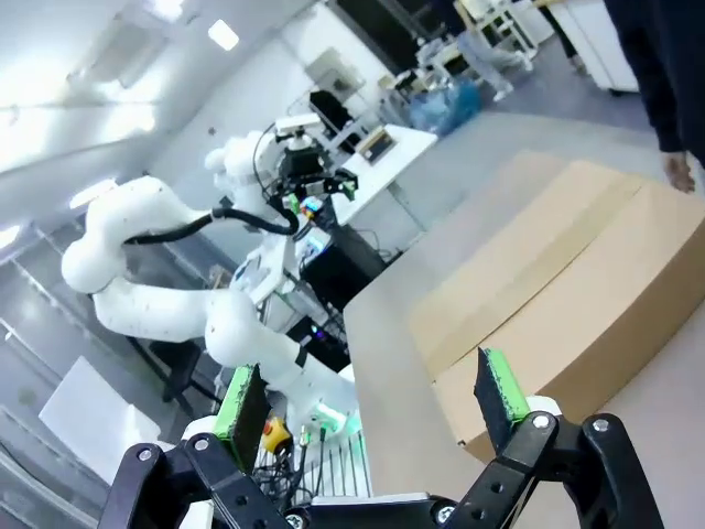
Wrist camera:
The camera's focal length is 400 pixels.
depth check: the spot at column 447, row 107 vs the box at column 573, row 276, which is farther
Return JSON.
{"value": "spot at column 447, row 107"}
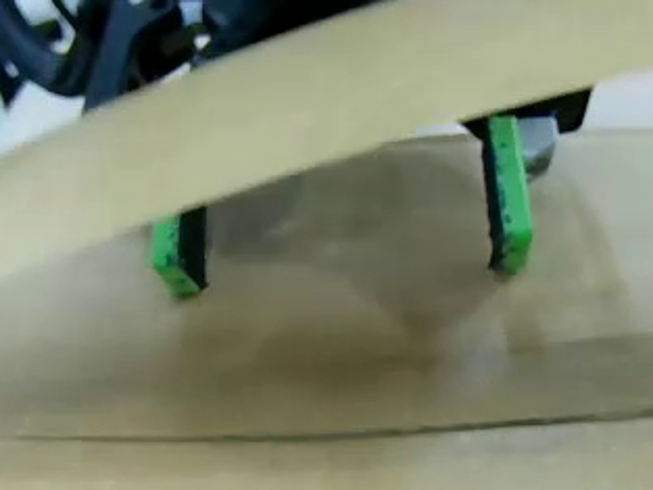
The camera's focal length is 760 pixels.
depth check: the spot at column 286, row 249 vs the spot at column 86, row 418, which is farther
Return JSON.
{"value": "spot at column 286, row 249"}
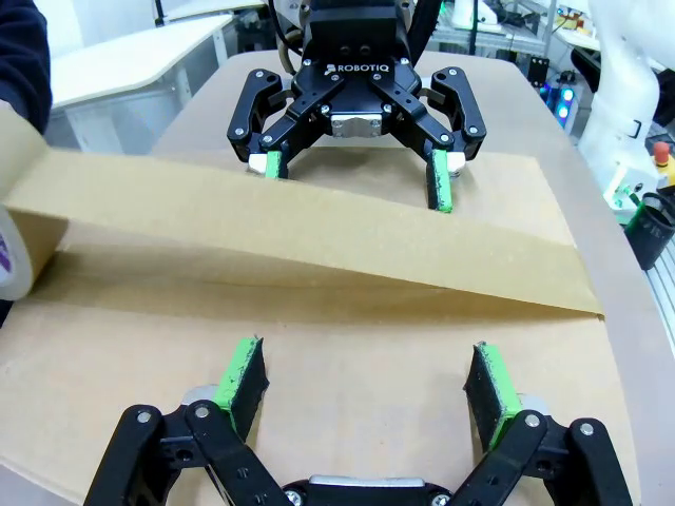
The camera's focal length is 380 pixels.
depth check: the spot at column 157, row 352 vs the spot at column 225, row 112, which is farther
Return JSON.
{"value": "spot at column 225, row 112"}
